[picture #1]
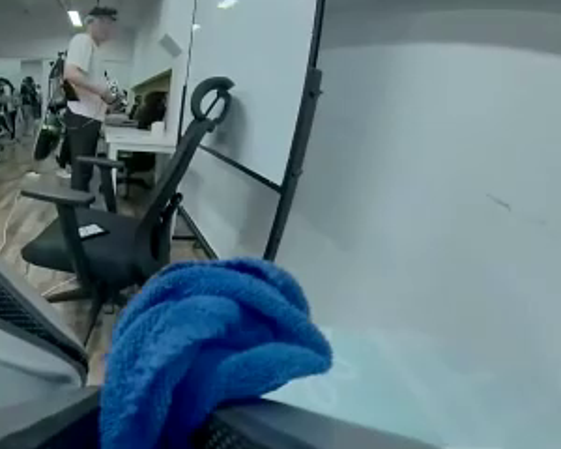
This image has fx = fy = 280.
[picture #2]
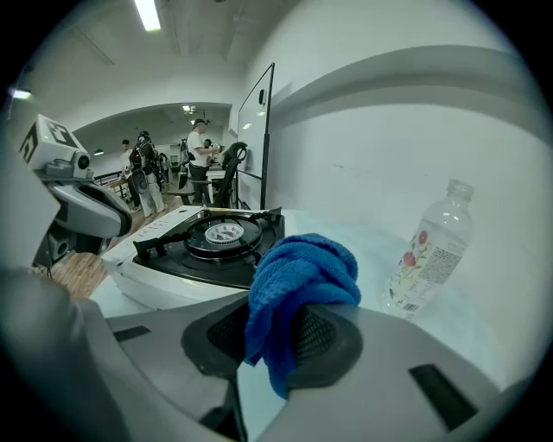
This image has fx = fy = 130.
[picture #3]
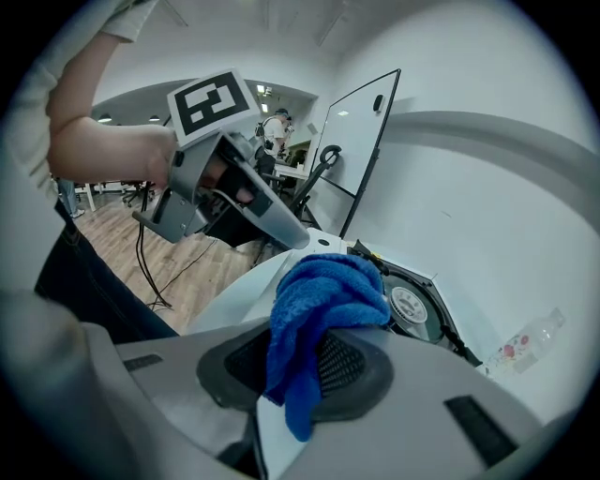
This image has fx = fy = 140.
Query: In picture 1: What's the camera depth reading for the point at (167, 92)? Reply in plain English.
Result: It's 2468 mm away.
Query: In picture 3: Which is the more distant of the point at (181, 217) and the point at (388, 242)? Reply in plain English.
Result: The point at (388, 242) is deeper.
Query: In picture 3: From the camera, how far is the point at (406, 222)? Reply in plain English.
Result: Estimated at 789 mm.
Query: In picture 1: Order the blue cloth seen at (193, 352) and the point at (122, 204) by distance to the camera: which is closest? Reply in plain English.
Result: That's the blue cloth seen at (193, 352).
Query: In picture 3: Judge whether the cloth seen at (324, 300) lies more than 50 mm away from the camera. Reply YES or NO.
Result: YES
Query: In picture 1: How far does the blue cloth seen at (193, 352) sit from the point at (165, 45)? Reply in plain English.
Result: Roughly 2813 mm.
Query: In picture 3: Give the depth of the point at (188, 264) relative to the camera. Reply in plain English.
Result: 1059 mm from the camera.
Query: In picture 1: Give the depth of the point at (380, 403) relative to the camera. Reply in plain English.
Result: It's roughly 336 mm from the lens.
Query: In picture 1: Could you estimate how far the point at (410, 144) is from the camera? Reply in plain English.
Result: About 847 mm from the camera.
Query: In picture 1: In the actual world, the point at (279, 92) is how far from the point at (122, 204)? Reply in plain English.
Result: The distance is about 2169 mm.
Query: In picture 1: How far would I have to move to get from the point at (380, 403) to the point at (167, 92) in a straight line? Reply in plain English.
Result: Estimated: 2859 mm.
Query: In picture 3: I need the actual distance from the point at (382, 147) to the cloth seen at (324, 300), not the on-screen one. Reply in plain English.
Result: The distance is about 1420 mm.
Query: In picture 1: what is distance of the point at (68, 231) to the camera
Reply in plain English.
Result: The depth is 703 mm.
